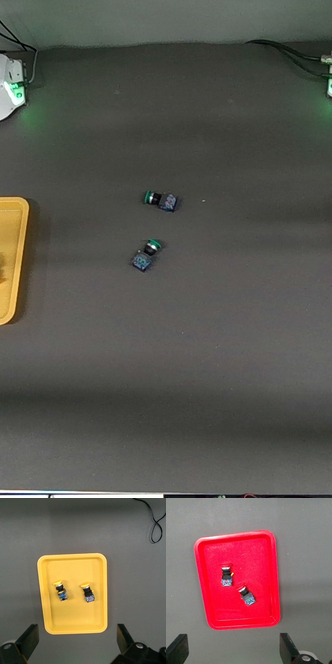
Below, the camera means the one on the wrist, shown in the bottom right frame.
Question: How far apart are the fingertips and the button-filled red tray at 223,603 (cm)?
Answer: approx 43 cm

